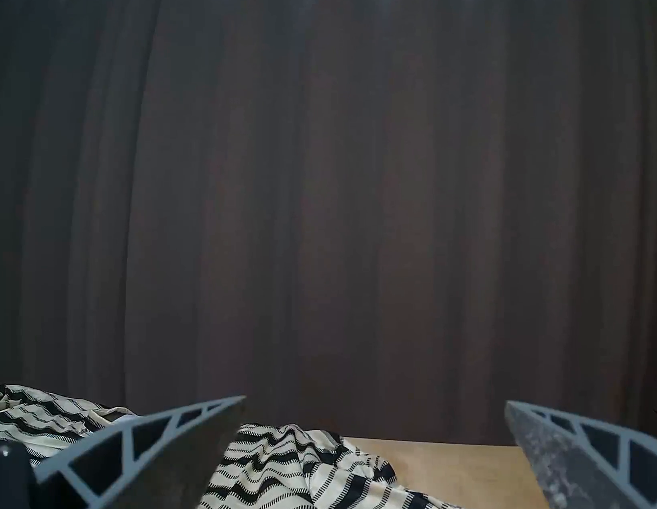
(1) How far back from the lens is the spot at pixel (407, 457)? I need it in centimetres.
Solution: 40
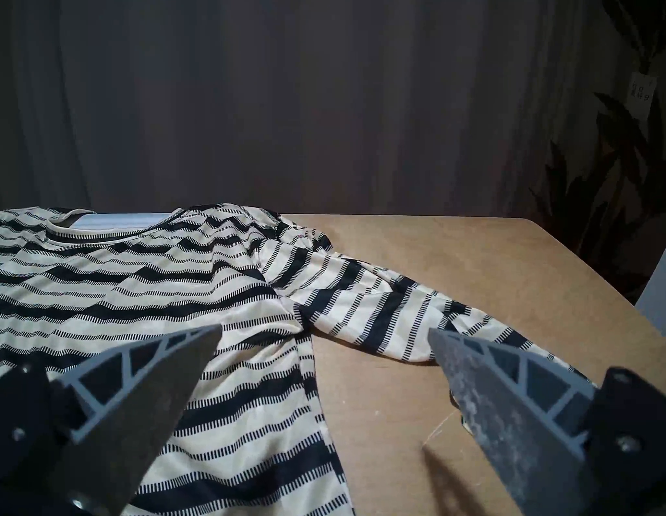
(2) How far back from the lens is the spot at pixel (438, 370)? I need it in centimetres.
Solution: 24
